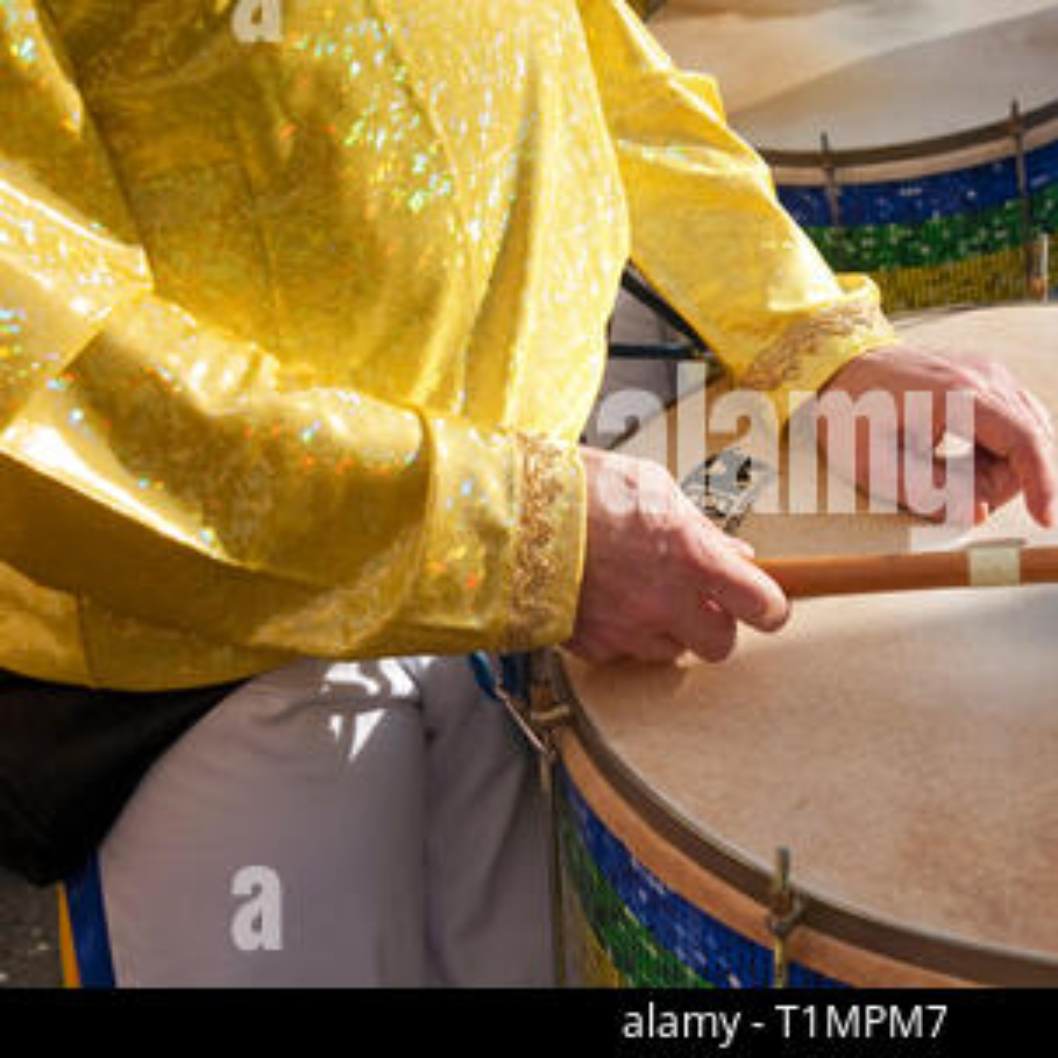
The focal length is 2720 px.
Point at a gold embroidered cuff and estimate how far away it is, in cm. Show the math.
Position in the image: (546, 542)
Opposite edges: (535, 647), (553, 441)
Apparent size = √((553 − 535)² + (647 − 441)²) = 207 px
Real size ≈ 9.2 cm
Depth = focal length × real size / apparent size = 2720 × 9.2 / 207 = 120.9 cm
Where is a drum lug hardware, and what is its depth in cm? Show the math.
Position in the image: (783, 913)
Opposite edges: (780, 986), (783, 846)
Apparent size = √((783 − 780)² + (986 − 846)²) = 140 px
Real size ≈ 5.8 cm
Depth = focal length × real size / apparent size = 2720 × 5.8 / 140 = 112.7 cm
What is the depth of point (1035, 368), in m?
1.480
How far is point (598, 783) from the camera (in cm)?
122.1
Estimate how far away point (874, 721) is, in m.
1.223
